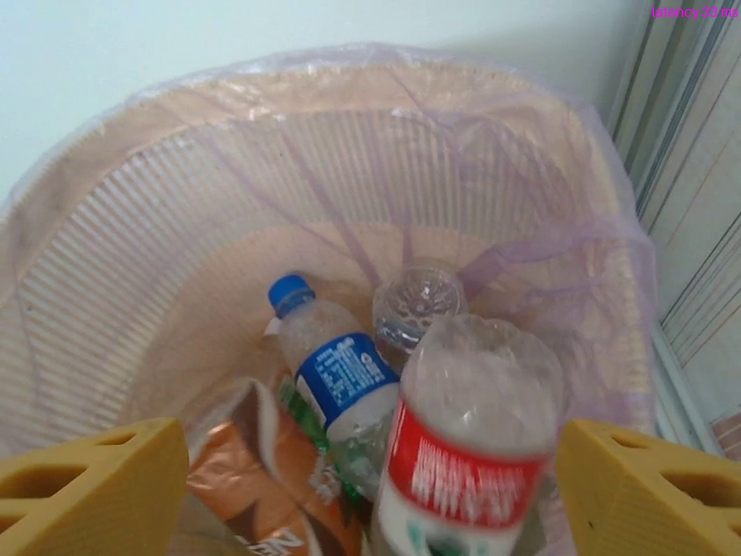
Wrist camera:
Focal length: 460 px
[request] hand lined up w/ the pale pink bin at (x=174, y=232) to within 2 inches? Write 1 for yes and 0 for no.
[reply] 0
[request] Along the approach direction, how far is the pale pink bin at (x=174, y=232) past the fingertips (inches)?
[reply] Roughly 7.2 inches
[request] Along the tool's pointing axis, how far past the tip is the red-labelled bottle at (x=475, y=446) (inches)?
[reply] Roughly 1.7 inches
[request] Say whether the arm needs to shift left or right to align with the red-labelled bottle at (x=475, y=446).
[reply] Right
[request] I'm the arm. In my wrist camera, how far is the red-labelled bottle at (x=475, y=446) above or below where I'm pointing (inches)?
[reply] Down by 1.9 inches
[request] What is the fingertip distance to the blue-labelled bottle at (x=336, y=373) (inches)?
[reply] Roughly 7.0 inches
